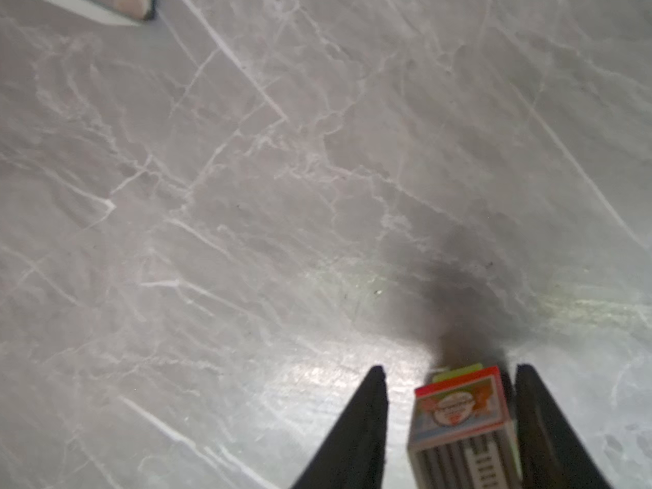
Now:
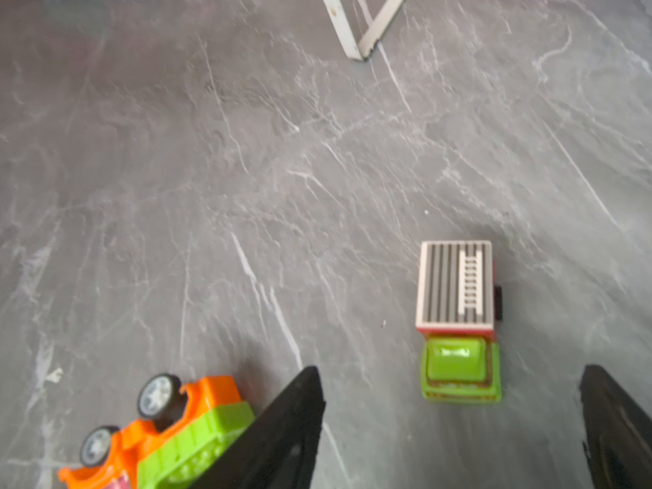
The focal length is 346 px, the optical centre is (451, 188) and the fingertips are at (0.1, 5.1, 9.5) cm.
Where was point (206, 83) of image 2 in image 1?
out of view
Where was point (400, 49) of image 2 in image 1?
out of view
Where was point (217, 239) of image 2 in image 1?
[104, 411]
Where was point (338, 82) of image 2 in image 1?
[126, 84]
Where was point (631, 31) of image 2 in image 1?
out of view
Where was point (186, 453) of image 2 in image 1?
out of view
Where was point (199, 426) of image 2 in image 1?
out of view
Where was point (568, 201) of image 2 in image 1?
[571, 222]
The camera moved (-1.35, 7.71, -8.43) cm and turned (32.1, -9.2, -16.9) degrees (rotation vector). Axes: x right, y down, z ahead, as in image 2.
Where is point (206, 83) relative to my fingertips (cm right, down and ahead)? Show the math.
Same point in image 1: out of view, so can't triangulate
Depth by eye ≈ 24.3 cm
Right of the camera ≈ -17.2 cm
Down from the camera ≈ -6.9 cm
From the fingertips = (right, down, depth) − fingertips = (-17.2, -6.9, 24.3) − (0.1, 5.1, 9.5) = (-17.3, -12.0, 14.8) cm
Is that point where the fingertips would close? no
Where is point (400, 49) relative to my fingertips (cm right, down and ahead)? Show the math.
Same point in image 1: out of view, so can't triangulate
Depth by eye ≈ 23.6 cm
Right of the camera ≈ -3.5 cm
Down from the camera ≈ -8.9 cm
From the fingertips = (right, down, depth) − fingertips = (-3.5, -8.9, 23.6) − (0.1, 5.1, 9.5) = (-3.6, -14.0, 14.1) cm
Is that point where the fingertips would close? no
